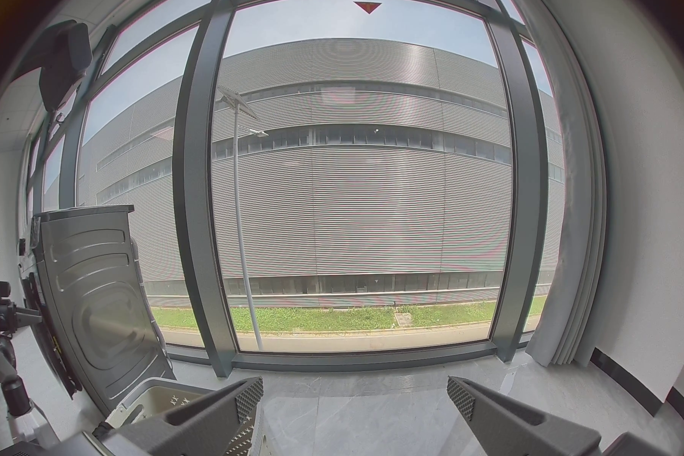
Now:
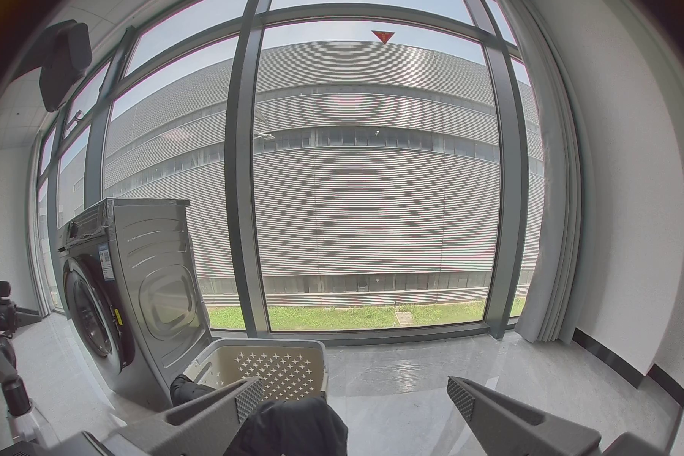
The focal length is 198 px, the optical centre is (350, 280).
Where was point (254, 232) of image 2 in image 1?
[212, 238]
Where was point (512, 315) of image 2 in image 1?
[527, 329]
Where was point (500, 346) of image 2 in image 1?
[508, 370]
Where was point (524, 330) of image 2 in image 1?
[537, 351]
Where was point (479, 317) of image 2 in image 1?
[485, 332]
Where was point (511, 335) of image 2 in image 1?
[522, 356]
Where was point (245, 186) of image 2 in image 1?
[199, 183]
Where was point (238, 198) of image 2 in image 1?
[187, 199]
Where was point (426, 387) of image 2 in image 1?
[416, 432]
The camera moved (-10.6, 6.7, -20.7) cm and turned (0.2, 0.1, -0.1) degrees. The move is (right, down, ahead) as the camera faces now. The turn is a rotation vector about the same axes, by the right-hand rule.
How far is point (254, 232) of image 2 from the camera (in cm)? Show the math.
In image 1: (212, 238)
Lens distortion: too large to triangulate
Estimated depth ≈ 96.7 cm
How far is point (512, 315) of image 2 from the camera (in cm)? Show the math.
In image 1: (527, 329)
Lens distortion: too large to triangulate
Estimated depth ≈ 113.4 cm
